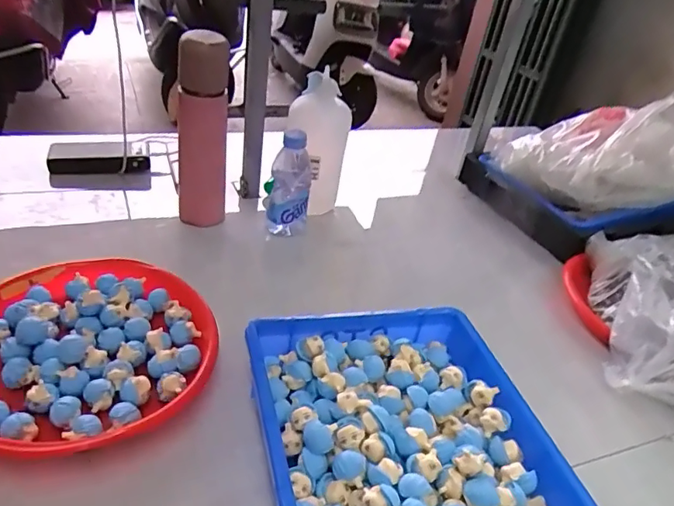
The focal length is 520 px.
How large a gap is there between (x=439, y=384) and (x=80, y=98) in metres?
2.62

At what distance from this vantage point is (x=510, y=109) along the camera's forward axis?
2.40 metres

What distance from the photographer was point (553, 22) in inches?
84.53

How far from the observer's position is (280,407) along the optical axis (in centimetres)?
48.4

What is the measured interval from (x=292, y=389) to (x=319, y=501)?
112 mm

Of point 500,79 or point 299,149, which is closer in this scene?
point 299,149

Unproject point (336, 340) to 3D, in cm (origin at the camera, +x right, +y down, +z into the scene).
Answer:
(-0.1, 9.2, 54.9)

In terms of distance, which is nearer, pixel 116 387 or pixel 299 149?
pixel 116 387

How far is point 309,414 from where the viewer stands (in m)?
0.47

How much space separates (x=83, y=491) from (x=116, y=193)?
1.663ft

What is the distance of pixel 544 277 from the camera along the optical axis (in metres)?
0.78

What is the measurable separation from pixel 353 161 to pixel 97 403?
2.767ft

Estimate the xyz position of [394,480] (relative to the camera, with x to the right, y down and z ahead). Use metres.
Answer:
(0.046, 0.184, 0.426)

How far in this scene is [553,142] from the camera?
2.852 feet

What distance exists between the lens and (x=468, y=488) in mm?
429

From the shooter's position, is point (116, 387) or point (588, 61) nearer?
point (116, 387)

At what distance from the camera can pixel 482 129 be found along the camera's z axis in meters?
0.95

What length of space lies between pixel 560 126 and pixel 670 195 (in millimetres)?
201

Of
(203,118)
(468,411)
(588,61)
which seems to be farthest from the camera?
(588,61)

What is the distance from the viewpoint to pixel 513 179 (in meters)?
0.88

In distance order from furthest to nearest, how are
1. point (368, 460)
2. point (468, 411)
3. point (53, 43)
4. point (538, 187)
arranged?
point (53, 43) > point (538, 187) > point (468, 411) > point (368, 460)

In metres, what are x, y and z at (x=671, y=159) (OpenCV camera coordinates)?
(0.543, -0.152, 0.886)

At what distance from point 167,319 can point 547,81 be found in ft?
7.12
